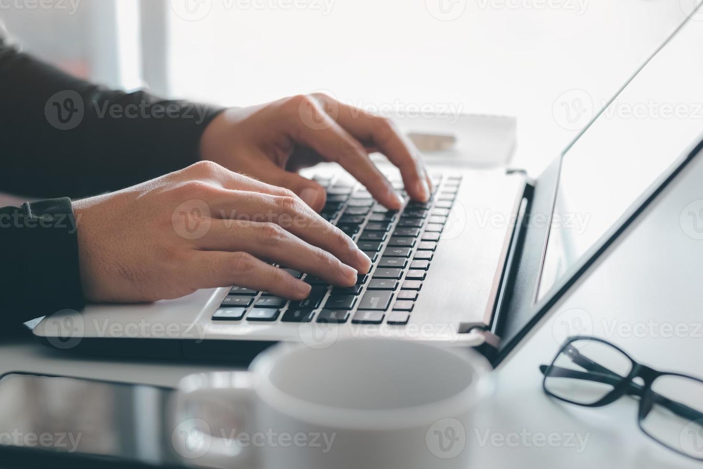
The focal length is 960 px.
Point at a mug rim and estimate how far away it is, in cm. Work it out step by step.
Pixel: (371, 416)
Endpoints: (257, 394), (485, 394)
Span in pixels = 485 - 257 = 228 px
Real span ~ 8.6 cm
Depth = focal length * real span / span in pixels = 960 * 8.6 / 228 = 36.2 cm
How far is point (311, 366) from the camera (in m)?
0.388
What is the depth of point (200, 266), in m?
0.534
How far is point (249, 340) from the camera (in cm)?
49.3
